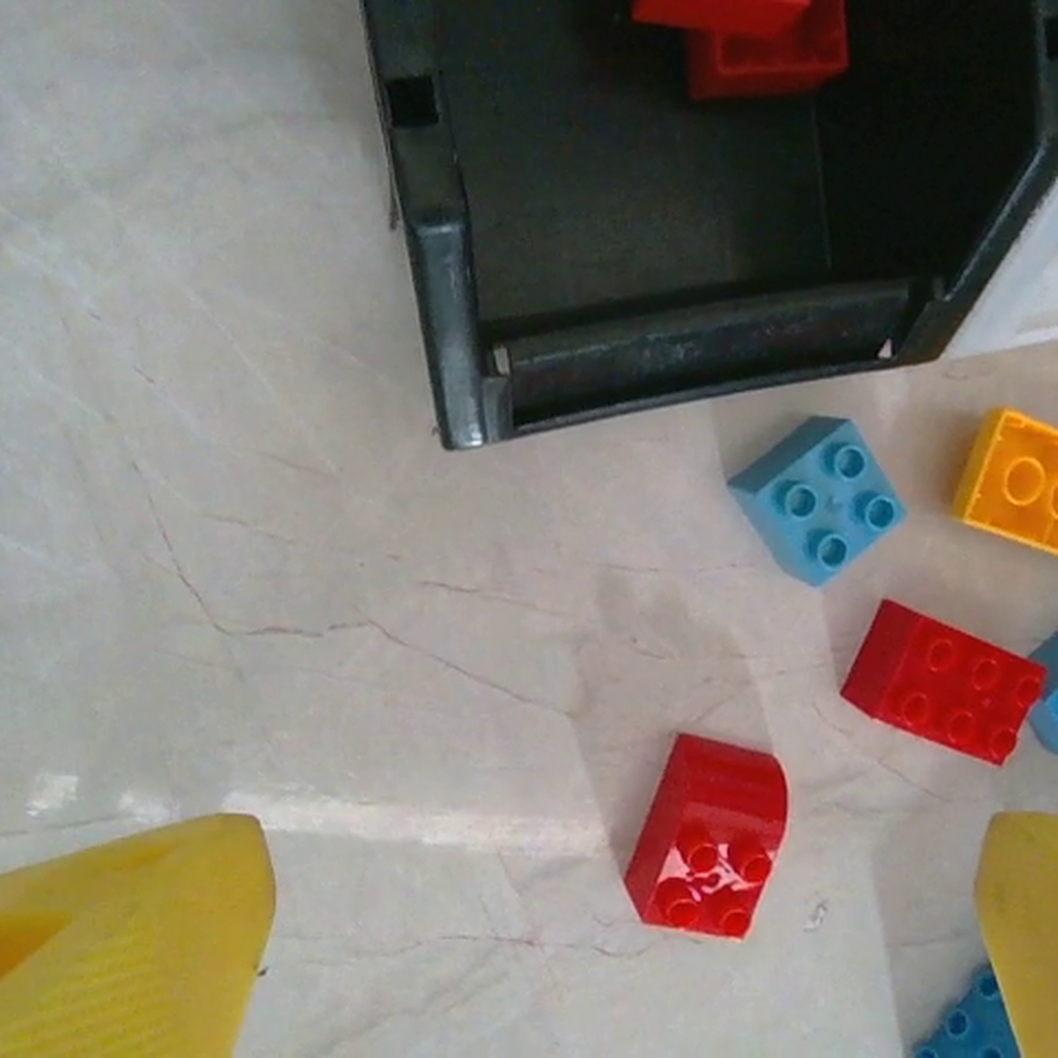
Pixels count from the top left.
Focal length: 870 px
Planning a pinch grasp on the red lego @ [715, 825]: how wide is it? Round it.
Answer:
Looks like 3 centimetres.
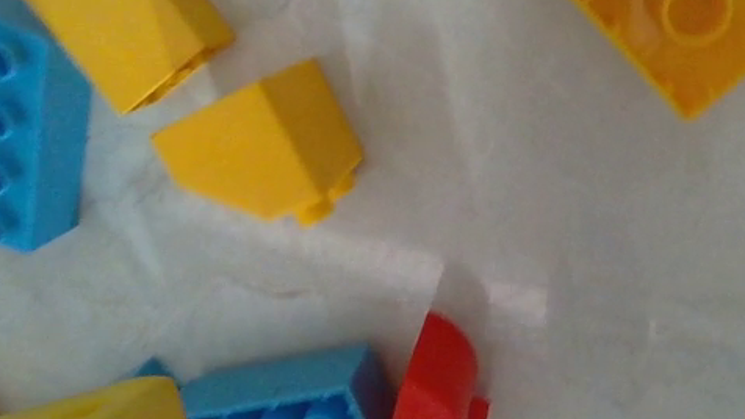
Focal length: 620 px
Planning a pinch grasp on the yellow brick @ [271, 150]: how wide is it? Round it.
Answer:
Looks like 4 centimetres.
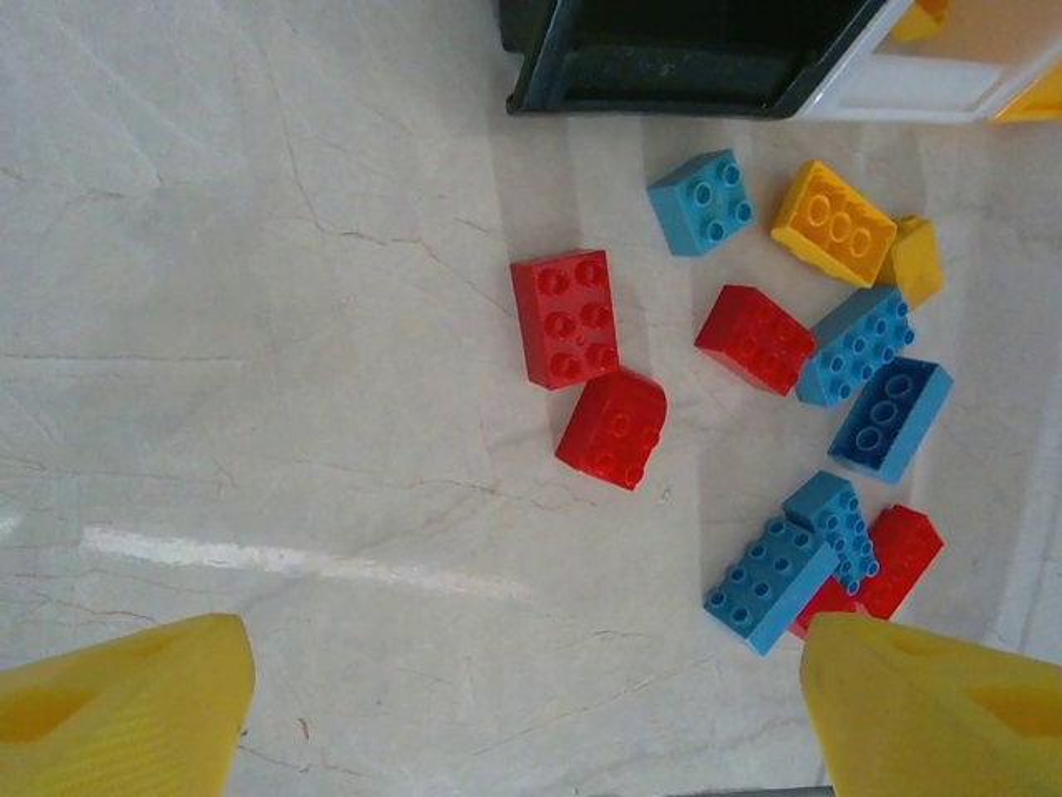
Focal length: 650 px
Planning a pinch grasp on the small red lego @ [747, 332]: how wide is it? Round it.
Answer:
Looks like 3 centimetres.
